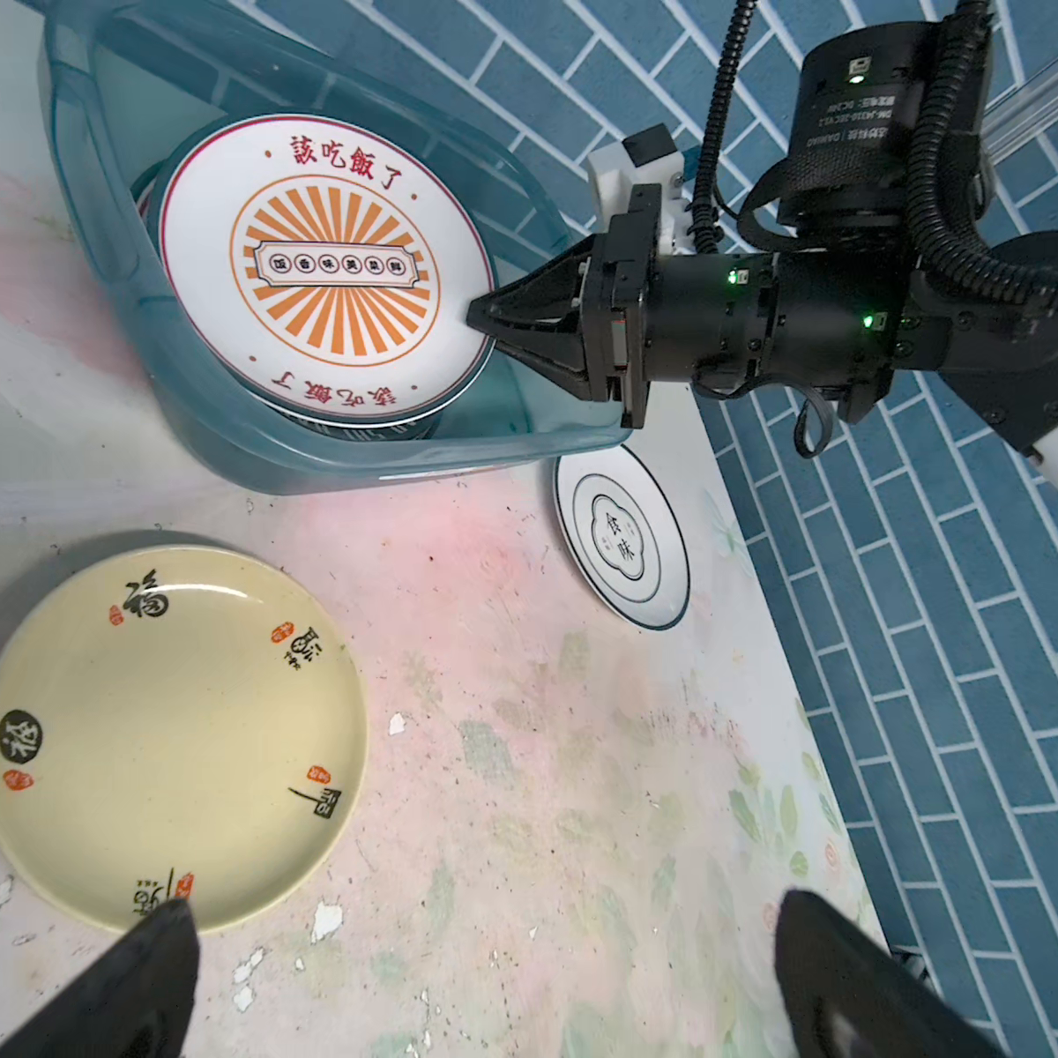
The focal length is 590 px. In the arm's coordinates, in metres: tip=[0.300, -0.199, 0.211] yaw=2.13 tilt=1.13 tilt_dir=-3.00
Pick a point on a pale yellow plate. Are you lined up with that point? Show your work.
Pale yellow plate: pixel (175, 699)
Going straight down, the gripper lands at: (150, 916)
Error right in the image ≈ -0.010 m, ignoring height (the point only appears right of the landing spot because of the viewpoint)
Error up in the image ≈ 0.078 m
Image right, in the arm's axes = (cos(yaw), sin(yaw)) = (cos(2.13), sin(2.13)) = (-0.531, 0.848)
Image up, in the arm's axes = (-sin(yaw), cos(yaw)) = (-0.848, -0.531)
Move = error right · image right + error up · image up = -0.010 · (-0.531, 0.848) + 0.078 · (-0.848, -0.531) = (-0.061, -0.050) m
New position = tip + move = (0.300, -0.199) + (-0.061, -0.050) = (0.239, -0.249) m
Length of the move = √((-0.061)² + (-0.050)²) = 0.079 m
Lined up (within 0.02 m)? 0.079 ≥ 0.02, so no
